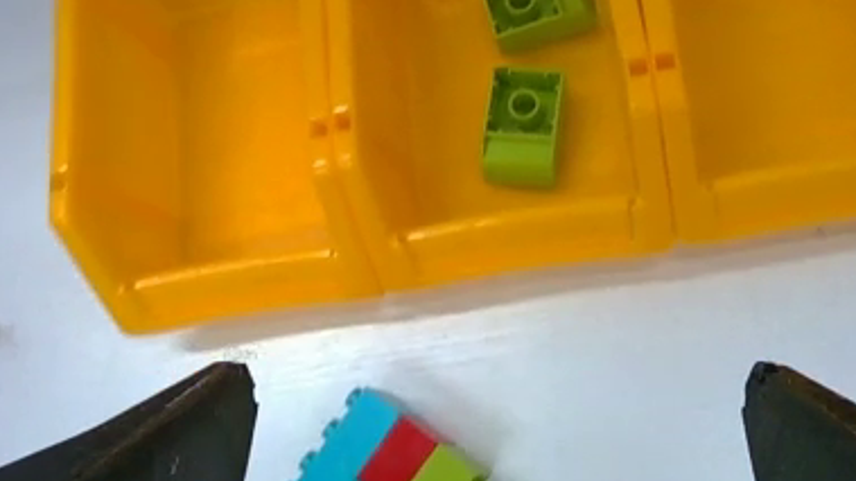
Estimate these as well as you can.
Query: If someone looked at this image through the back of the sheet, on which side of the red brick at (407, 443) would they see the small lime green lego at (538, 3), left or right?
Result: left
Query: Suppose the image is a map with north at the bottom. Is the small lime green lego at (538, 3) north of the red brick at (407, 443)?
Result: no
